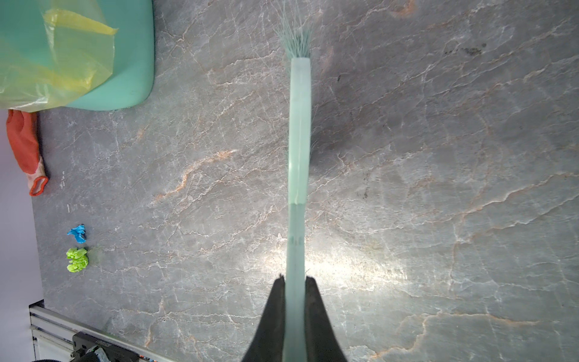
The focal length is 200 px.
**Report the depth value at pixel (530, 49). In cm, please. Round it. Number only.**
15

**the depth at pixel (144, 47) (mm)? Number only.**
278

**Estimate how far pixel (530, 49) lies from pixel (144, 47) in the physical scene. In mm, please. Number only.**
412

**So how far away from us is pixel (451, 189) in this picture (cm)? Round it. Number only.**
18

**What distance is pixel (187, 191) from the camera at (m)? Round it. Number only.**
0.29

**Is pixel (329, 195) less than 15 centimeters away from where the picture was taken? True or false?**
false

